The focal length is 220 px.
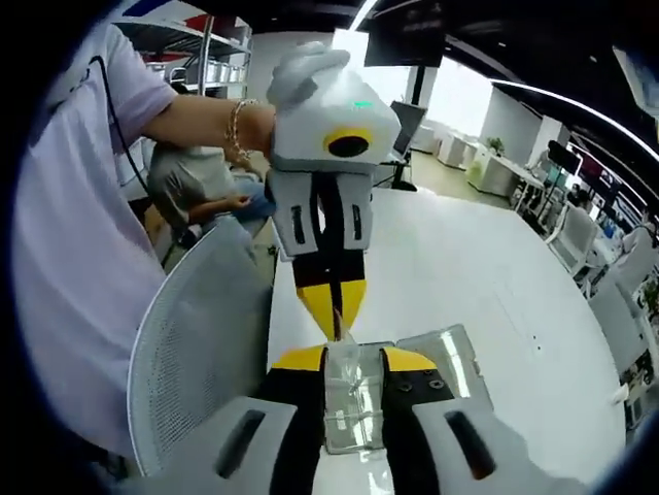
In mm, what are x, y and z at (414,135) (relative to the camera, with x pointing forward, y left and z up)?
(729, -264, 453)

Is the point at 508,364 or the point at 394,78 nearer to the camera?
the point at 508,364

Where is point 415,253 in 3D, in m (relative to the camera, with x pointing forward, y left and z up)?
(0.550, -0.181, -0.003)

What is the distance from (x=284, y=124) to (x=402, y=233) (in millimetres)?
544

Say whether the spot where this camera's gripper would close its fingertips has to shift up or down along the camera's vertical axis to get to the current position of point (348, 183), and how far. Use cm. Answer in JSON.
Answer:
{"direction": "up", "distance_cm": 10.8}

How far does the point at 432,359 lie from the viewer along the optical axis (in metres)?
0.286

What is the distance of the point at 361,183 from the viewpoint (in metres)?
0.163

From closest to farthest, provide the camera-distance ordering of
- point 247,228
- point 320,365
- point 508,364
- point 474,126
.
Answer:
point 320,365
point 508,364
point 247,228
point 474,126

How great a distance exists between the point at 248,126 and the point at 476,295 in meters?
0.558

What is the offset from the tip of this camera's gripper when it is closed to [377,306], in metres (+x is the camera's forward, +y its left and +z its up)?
(0.283, -0.049, -0.050)

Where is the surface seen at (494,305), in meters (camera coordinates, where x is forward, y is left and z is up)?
(0.442, -0.372, -0.134)

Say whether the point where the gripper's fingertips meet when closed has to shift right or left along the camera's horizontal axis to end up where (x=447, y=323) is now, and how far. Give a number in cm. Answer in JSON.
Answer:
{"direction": "right", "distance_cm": 19.6}

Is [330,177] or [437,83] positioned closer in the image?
[330,177]

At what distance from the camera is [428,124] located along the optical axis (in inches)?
156.13

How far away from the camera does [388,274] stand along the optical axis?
48.0 centimetres

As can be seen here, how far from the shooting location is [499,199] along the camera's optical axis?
3.429 metres

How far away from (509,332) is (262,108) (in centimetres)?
61.3

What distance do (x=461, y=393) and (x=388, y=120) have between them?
13.25 inches

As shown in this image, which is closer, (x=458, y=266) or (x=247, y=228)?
(x=458, y=266)

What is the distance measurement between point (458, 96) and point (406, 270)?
201.14 inches

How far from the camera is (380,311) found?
402mm

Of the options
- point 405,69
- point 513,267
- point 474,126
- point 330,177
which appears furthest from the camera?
point 474,126

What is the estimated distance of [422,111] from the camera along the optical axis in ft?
2.224

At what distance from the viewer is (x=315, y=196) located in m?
0.156

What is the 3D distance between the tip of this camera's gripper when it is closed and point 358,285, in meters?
0.044

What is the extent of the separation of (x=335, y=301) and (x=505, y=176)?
448.2 centimetres

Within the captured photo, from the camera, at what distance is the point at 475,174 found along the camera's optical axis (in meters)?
3.392
